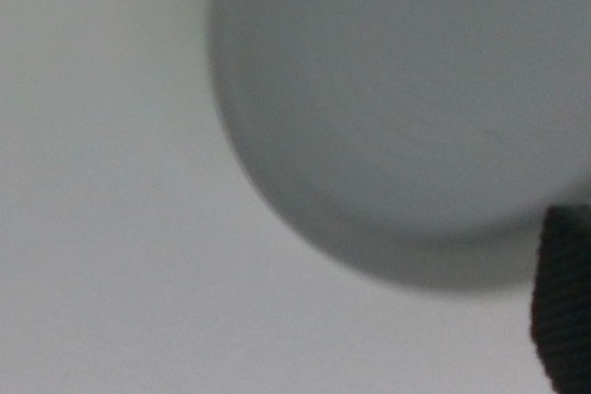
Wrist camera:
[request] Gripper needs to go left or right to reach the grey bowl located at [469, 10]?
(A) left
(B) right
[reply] B
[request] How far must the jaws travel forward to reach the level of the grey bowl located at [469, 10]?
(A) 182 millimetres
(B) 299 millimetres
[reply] A
